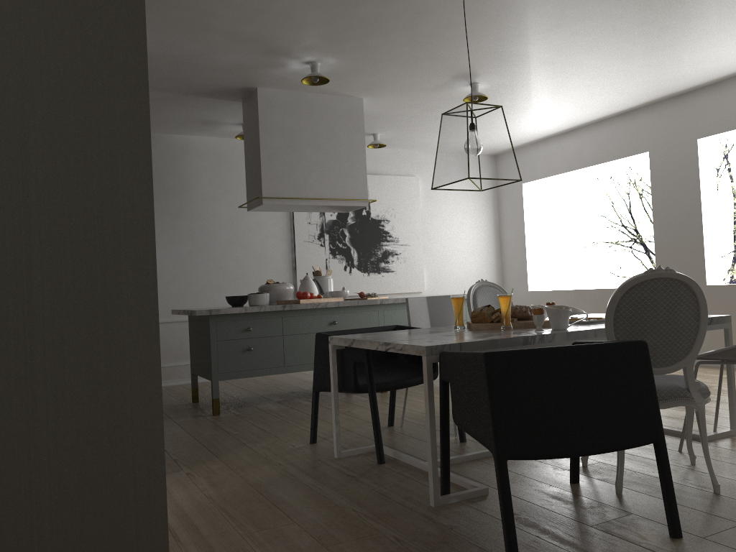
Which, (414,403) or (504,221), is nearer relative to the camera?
(414,403)

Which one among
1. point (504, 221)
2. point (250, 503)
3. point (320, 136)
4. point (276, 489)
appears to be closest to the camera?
point (250, 503)

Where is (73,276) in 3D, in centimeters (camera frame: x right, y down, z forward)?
(-32, 0, 69)

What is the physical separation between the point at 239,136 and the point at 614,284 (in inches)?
165

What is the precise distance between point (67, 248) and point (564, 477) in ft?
7.69

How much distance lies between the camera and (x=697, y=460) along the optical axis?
2712 mm

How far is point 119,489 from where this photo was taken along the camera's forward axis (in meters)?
0.70

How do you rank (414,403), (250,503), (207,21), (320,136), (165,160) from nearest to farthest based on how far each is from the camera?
(250,503) < (207,21) < (414,403) < (320,136) < (165,160)

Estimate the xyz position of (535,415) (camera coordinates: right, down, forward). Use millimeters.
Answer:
(503, 419, 1912)

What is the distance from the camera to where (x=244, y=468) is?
2.96m

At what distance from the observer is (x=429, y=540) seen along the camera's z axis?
201 cm

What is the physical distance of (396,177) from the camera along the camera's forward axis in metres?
7.15

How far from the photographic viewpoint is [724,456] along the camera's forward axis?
2.76m

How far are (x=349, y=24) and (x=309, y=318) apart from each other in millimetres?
2019

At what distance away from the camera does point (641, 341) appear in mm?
2040

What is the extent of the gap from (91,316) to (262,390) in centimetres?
477

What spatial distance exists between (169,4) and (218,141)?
2.91m

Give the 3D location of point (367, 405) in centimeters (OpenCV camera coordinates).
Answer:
(0, 90, 442)

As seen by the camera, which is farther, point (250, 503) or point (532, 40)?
point (532, 40)

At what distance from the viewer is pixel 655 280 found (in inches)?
89.9

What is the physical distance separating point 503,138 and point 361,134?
2.34m

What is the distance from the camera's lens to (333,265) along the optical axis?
676 cm

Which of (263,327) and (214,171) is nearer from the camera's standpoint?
(263,327)
